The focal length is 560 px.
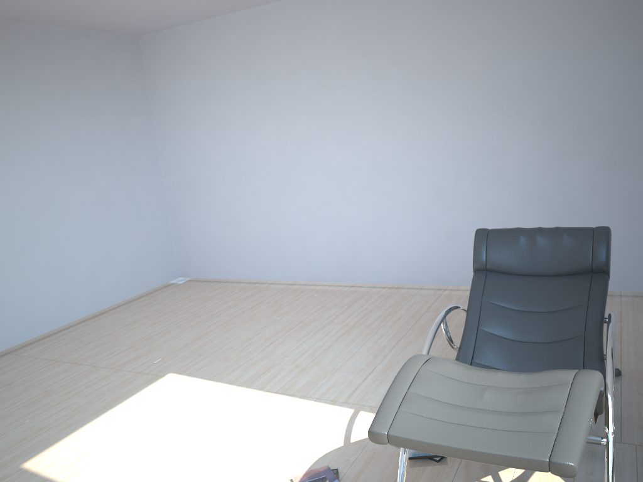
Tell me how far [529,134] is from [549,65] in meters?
0.57

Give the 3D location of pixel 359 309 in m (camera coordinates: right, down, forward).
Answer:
(0.35, 0.63, 5.13)

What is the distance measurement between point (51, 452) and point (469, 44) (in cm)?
436

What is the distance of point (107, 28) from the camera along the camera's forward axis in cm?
583

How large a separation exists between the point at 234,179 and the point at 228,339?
7.16ft

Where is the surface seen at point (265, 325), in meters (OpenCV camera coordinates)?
(-0.50, 0.76, 4.98)

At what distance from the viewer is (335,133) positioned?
219 inches

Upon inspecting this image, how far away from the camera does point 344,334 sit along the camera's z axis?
4.55 meters

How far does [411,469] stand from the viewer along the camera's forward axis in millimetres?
2690

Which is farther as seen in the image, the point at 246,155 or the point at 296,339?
the point at 246,155

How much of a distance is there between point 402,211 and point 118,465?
3412 mm

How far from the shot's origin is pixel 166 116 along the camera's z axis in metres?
6.52

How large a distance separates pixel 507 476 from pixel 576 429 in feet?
3.49

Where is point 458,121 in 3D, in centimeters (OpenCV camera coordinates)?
(122, -107, 499)

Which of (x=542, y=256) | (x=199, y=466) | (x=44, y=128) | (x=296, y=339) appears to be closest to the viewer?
(x=199, y=466)

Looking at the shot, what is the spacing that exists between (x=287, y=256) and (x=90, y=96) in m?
2.67

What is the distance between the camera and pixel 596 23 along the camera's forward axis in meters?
4.33

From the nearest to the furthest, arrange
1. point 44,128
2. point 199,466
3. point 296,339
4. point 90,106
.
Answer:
point 199,466 → point 296,339 → point 44,128 → point 90,106

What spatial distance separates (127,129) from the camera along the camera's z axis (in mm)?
6266

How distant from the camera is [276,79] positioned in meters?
5.74

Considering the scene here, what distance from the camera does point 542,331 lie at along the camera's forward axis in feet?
9.42

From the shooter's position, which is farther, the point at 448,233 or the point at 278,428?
the point at 448,233

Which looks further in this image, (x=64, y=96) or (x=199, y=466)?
(x=64, y=96)
